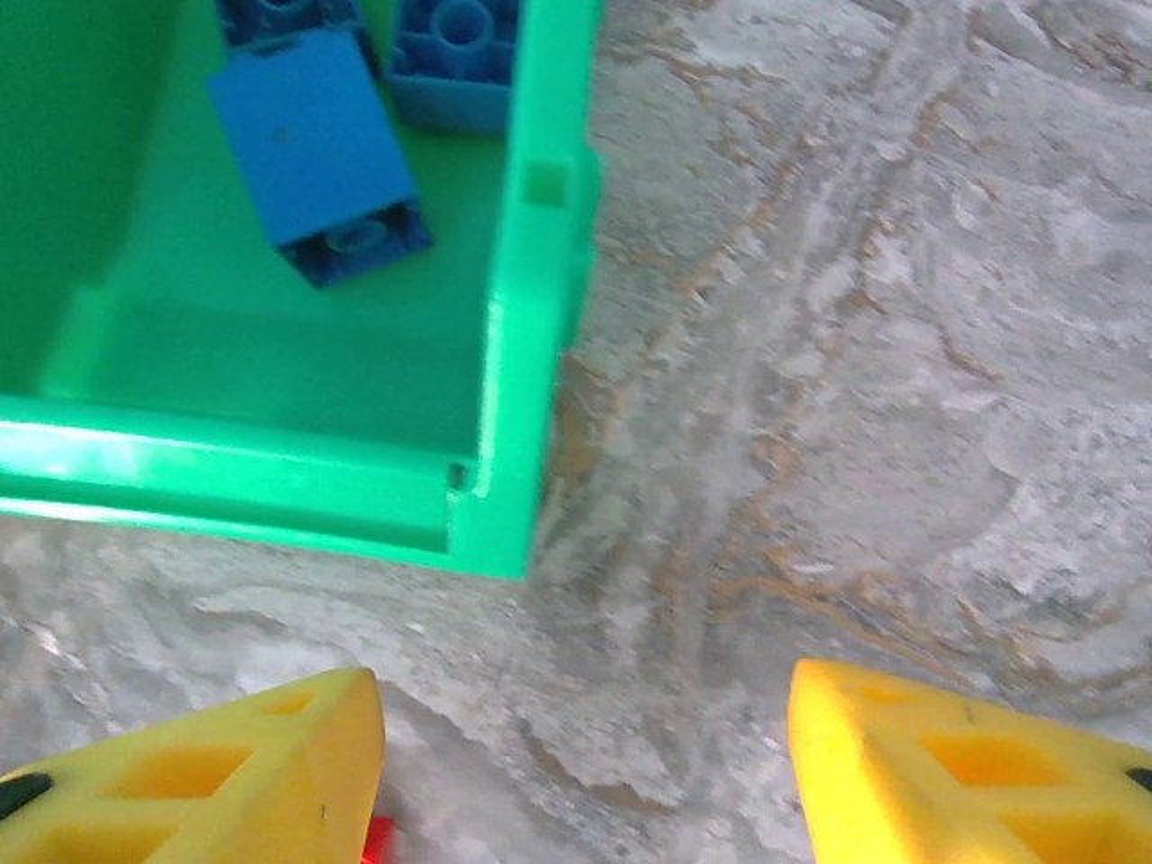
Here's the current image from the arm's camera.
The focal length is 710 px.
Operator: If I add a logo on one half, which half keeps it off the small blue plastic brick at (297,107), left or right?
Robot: Right.
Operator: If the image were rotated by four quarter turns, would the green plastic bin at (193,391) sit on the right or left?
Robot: Left.
